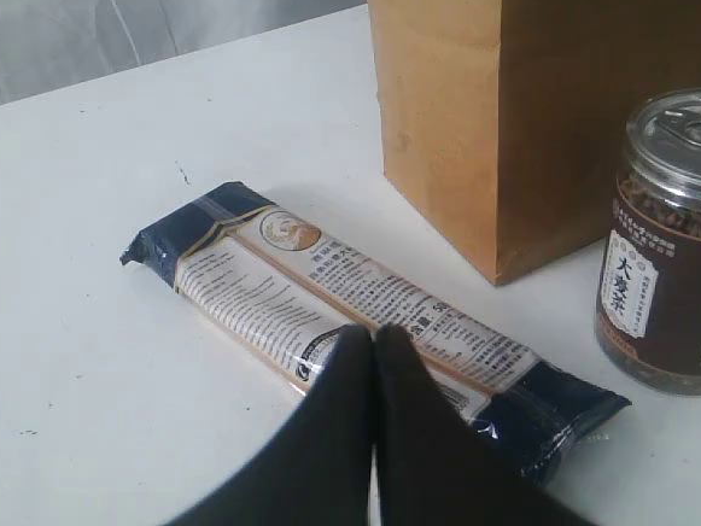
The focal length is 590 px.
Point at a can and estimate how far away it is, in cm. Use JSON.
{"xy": [688, 241], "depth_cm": 22.3}
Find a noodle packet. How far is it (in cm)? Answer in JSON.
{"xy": [356, 303], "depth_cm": 30.9}
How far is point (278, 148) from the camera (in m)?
0.500
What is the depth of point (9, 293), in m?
0.385
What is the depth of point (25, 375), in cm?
32.8
